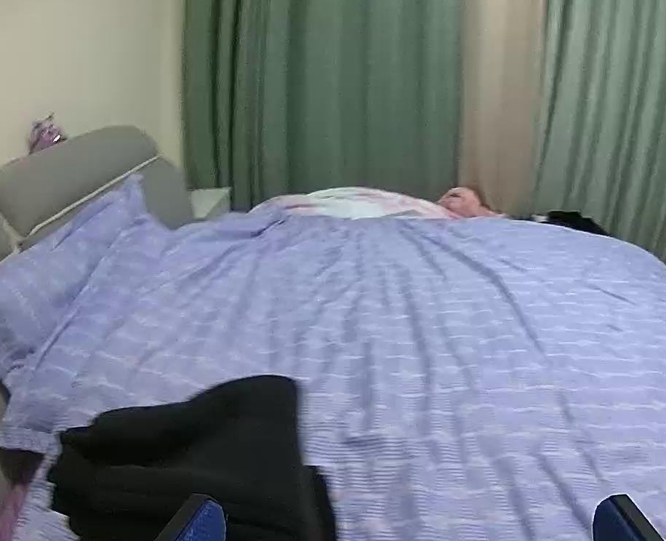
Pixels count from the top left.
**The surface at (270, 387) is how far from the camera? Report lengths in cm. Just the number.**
39.9

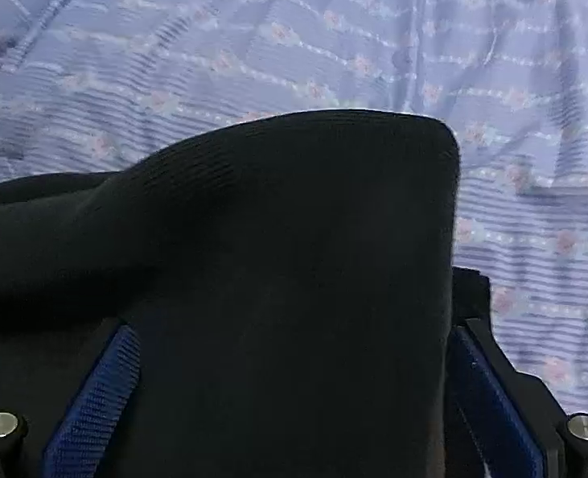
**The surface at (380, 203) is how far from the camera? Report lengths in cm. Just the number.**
12.3

